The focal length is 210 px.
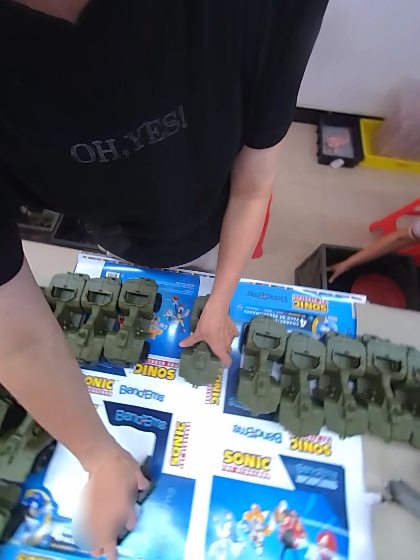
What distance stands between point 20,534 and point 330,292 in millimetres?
786

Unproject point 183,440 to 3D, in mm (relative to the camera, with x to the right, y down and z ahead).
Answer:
(-54, 325, 423)

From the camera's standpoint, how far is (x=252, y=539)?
1.234 feet

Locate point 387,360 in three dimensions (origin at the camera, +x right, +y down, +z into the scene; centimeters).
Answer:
(36.2, 16.4, 42.6)

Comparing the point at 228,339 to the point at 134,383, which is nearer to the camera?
the point at 228,339

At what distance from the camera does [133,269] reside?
1.796ft

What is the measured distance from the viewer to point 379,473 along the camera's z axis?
15.96 inches

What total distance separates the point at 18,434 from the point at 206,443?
0.34 metres

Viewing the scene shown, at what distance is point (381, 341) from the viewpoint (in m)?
0.42

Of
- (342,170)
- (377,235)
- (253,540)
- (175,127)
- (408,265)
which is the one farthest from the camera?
(342,170)

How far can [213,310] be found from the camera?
37.7cm

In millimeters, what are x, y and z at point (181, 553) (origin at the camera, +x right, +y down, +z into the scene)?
(-51, 486, 371)

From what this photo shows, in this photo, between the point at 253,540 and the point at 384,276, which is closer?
the point at 253,540

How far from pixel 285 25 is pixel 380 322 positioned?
852mm

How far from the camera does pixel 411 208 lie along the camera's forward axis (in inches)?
45.81

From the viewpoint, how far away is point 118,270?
542 millimetres

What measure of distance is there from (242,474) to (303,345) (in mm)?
276

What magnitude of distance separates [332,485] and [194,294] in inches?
18.61

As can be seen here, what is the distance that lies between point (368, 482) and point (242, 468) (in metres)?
0.24

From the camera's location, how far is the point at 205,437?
426 millimetres

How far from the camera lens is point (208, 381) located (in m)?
0.40

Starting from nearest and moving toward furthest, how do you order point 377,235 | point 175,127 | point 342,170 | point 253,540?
point 175,127 → point 253,540 → point 377,235 → point 342,170
